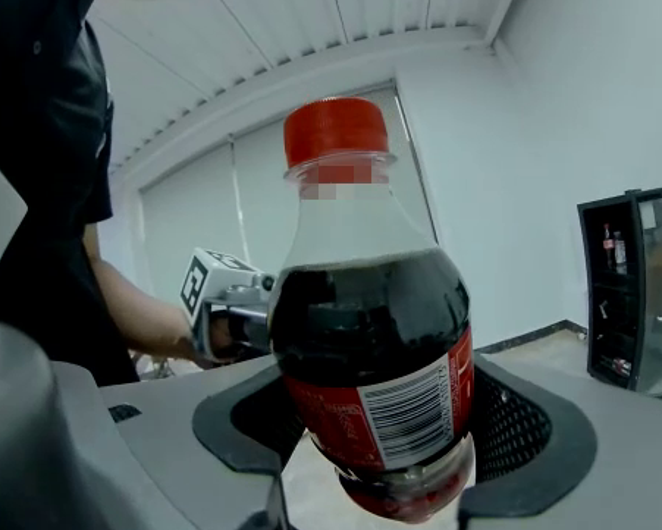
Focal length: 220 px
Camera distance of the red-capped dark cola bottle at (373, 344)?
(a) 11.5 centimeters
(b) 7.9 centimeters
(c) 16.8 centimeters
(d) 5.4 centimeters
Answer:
d
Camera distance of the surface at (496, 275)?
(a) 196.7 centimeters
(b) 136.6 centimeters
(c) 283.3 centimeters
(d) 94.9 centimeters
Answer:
b
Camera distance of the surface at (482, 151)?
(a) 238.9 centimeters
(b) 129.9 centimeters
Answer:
b
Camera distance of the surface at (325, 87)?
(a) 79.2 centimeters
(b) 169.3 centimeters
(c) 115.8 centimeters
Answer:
b
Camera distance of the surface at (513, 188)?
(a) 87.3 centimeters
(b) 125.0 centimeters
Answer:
b
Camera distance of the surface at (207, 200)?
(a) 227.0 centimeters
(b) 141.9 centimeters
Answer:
a
